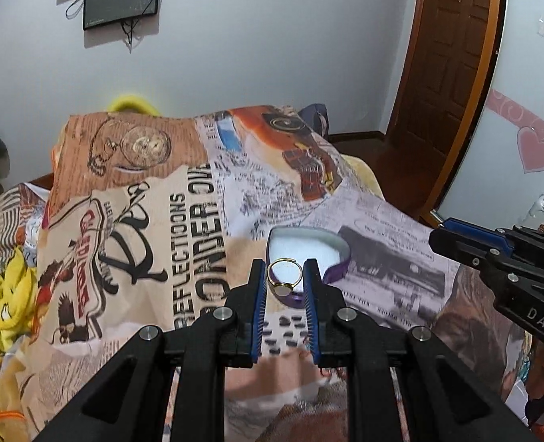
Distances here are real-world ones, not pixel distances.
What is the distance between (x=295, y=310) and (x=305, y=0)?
1609 millimetres

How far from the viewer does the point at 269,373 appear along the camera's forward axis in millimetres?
190

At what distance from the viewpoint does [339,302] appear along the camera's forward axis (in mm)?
88

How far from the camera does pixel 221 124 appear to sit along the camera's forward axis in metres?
0.71

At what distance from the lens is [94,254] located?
25.2cm

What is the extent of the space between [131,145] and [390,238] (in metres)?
0.56

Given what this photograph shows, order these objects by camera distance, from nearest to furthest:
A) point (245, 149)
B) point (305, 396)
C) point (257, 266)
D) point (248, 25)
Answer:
point (257, 266) < point (305, 396) < point (245, 149) < point (248, 25)

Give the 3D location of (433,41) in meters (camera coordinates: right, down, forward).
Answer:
(1.214, -1.355, 1.181)

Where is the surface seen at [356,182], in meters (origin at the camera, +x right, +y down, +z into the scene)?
(0.181, -0.082, 0.503)

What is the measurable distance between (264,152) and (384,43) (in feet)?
5.65

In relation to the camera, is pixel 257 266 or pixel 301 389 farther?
pixel 301 389

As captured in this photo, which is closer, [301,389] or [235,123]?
[301,389]

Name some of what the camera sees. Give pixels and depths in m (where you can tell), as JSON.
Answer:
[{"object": "gold ring", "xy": [284, 276]}, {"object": "wooden door", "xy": [445, 68], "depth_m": 1.201}, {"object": "bedspread", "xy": [158, 204], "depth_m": 0.330}, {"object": "heart-shaped purple jewelry box", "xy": [336, 246], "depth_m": 0.287}]

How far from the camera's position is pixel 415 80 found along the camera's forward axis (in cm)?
149.4

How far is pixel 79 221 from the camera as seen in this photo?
0.36 metres

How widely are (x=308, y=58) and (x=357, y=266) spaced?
1505 mm

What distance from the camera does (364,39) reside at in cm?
134.2

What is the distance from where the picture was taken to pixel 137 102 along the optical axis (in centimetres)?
105.1
